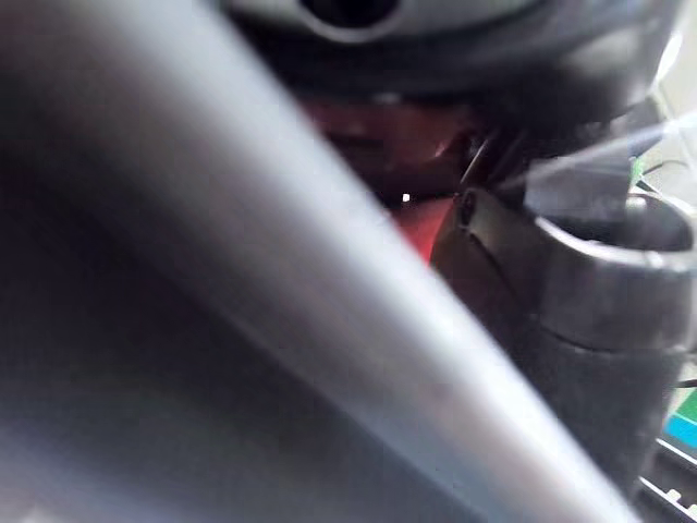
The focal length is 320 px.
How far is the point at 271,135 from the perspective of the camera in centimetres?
8.2

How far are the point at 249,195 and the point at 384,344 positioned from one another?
0.200ft

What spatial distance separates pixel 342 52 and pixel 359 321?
62 millimetres

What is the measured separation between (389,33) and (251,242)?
6.7 cm

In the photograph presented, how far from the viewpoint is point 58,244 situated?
0.307 feet

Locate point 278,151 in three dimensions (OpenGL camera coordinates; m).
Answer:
(-0.021, 0.031, -0.081)

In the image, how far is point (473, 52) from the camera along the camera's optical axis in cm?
7.8

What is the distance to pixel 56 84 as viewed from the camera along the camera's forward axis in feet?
0.28

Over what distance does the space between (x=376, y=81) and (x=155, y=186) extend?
73 mm

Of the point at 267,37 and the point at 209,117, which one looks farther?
the point at 209,117

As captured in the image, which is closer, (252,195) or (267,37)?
(267,37)

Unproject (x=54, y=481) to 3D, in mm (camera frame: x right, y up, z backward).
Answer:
(-69, -45, -72)

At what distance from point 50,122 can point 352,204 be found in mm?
85

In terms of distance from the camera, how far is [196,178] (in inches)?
3.87

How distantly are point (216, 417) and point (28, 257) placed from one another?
7.0 cm

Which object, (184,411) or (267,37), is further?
(184,411)

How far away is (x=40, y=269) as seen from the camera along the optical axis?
9.3 centimetres

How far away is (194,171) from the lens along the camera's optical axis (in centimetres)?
9.8

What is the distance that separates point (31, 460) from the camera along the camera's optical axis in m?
0.07

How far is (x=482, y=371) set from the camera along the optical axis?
0.410 feet

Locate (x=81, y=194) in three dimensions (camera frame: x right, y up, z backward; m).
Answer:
(-0.081, 0.024, -0.094)
